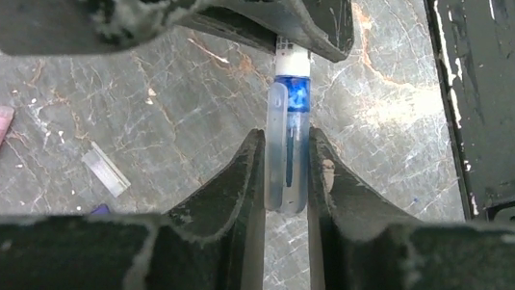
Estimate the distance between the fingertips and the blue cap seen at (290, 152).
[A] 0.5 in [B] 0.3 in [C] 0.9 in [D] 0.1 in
C
